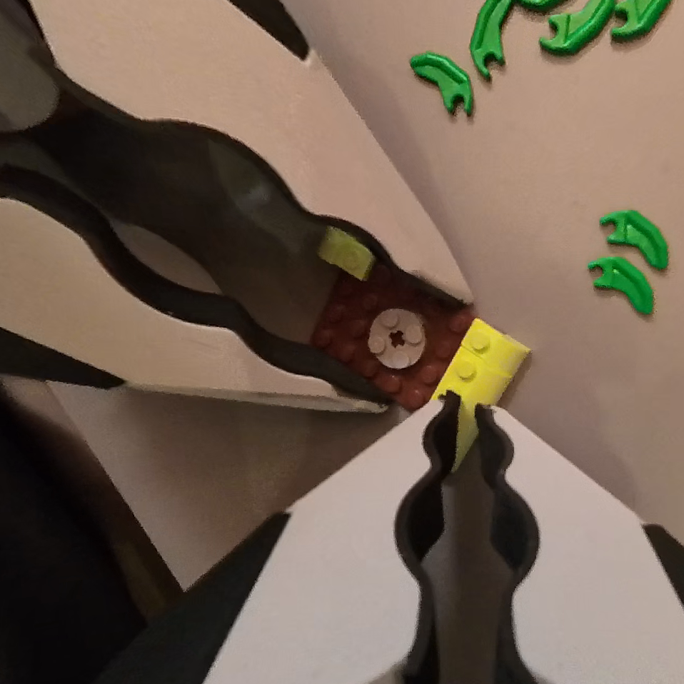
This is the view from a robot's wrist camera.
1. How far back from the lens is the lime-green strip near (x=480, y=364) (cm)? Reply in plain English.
The z-distance from the camera to the lime-green strip near (x=480, y=364) is 14.8 cm.
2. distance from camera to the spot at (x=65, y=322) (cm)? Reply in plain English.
The camera is separated from the spot at (x=65, y=322) by 13.0 cm.
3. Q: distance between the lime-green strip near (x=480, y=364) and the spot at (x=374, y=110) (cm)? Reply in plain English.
The actual distance between the lime-green strip near (x=480, y=364) and the spot at (x=374, y=110) is close to 7.1 cm.
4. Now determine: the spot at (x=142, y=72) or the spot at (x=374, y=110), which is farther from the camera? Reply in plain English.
Seen from the camera, of the spot at (x=142, y=72) and the spot at (x=374, y=110) the further one is the spot at (x=374, y=110).
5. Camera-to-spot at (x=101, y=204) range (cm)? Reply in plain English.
The z-distance from the camera to the spot at (x=101, y=204) is 21.0 cm.
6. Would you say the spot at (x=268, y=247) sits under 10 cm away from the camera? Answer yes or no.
no
